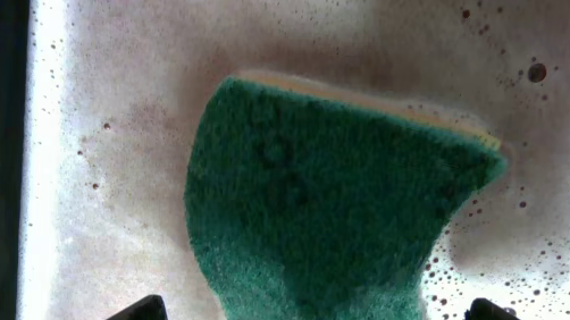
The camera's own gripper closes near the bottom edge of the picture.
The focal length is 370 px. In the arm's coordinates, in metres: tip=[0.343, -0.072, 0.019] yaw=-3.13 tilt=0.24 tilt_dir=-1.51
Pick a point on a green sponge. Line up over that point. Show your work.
Green sponge: at (325, 264)
Where the gripper would land: (313, 316)
Gap right in the image ≈ 0.002 m
Gap up in the image ≈ 0.016 m
Image right, in the arm's axes = (cos(yaw), sin(yaw)) = (cos(-3.13), sin(-3.13)) = (-1.000, -0.012)
Image up, in the arm's axes = (-sin(yaw), cos(yaw)) = (0.012, -1.000)
Move = gap right × image right + gap up × image up = 0.002 × (-1.000, -0.012) + 0.016 × (0.012, -1.000) = (-0.002, -0.016) m
Goal = tip + move = (0.343, -0.072) + (-0.002, -0.016) = (0.341, -0.088) m
Length of the move = √((-0.002)² + (-0.016)²) = 0.016 m
Already lined up (within 0.02 m)? 0.016 < 0.02, so yes
